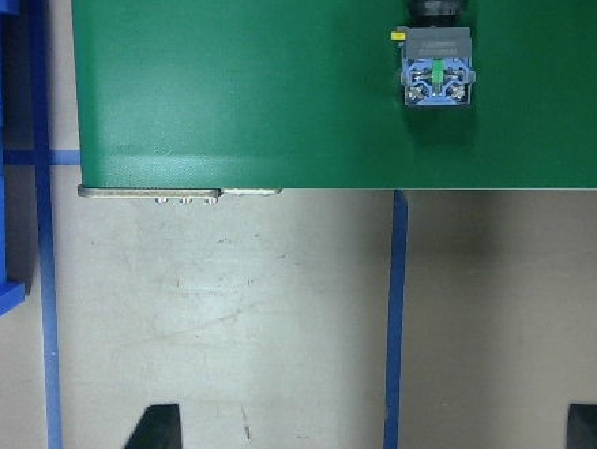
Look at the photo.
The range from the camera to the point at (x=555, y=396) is forty-five centimetres.
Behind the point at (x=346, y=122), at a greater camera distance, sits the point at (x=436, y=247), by eight centimetres.
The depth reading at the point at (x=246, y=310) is forty-four centimetres.
